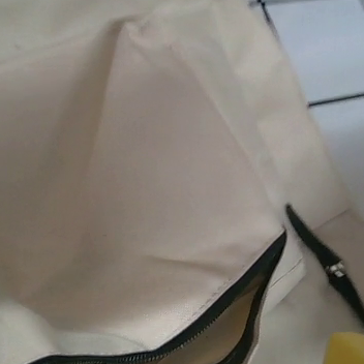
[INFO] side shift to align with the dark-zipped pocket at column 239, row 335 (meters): 0.04 to the right
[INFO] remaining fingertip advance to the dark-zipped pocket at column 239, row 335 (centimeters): 9
